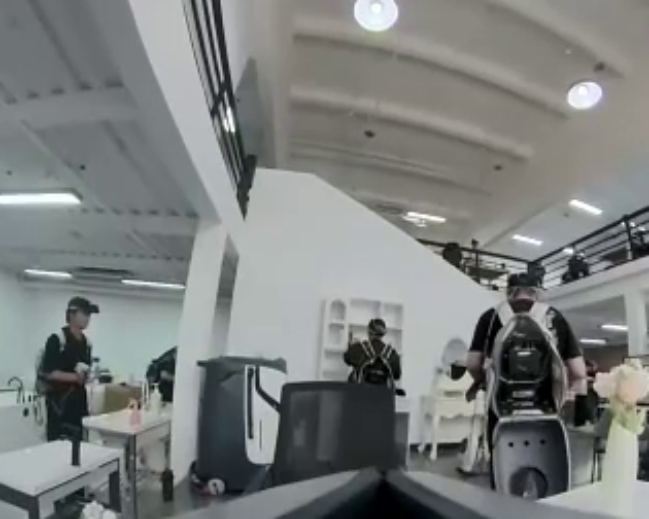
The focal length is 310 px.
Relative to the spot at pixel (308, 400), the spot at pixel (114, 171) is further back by 1.69 metres.
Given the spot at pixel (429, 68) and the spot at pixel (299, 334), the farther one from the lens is the spot at pixel (429, 68).
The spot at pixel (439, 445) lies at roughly 3.51 metres from the camera.
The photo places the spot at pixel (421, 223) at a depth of 9.79 metres.
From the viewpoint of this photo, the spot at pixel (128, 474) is 1.96 metres away.
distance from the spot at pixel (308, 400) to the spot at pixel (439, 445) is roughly 3.38 metres
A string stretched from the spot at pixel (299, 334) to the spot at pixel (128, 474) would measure 2.35 metres.
